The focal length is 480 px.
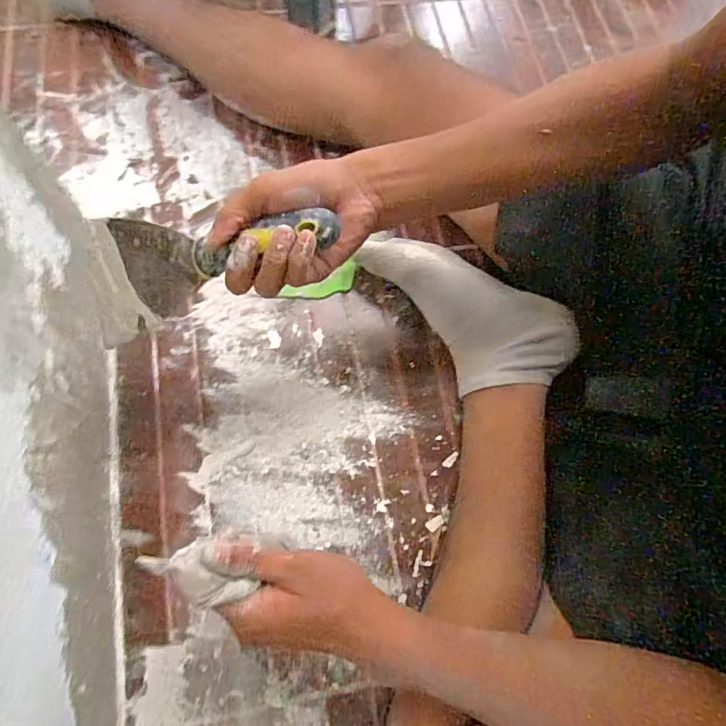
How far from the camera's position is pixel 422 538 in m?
0.45

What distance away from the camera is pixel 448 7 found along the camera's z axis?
2.289 ft

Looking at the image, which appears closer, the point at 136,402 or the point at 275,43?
the point at 136,402

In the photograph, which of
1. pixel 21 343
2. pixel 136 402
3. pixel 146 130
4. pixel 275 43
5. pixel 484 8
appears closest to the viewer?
pixel 21 343

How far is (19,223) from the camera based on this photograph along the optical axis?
0.35 metres

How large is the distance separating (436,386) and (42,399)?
13.34 inches

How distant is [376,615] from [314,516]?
15.2 centimetres

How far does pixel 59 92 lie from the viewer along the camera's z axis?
59.4cm

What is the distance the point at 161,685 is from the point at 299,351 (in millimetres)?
310

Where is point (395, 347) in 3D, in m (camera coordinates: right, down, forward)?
(0.034, -0.016, 0.504)

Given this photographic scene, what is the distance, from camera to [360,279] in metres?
0.53

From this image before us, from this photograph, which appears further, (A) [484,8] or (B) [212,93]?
(A) [484,8]

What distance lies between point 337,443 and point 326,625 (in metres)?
0.19

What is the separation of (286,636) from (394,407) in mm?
238

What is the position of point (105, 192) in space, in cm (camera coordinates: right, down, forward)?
(-29.1, -19.3, 54.7)

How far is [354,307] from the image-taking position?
0.52 meters

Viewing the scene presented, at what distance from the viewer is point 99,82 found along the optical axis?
1.982ft

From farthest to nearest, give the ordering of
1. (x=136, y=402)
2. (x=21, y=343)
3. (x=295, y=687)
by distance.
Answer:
(x=136, y=402) → (x=295, y=687) → (x=21, y=343)

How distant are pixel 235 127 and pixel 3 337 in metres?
0.40

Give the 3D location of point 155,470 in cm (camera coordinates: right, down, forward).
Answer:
(-19.4, 10.0, 45.0)

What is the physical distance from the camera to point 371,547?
44.0 centimetres

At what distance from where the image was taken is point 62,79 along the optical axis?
601 millimetres

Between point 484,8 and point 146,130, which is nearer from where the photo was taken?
point 146,130
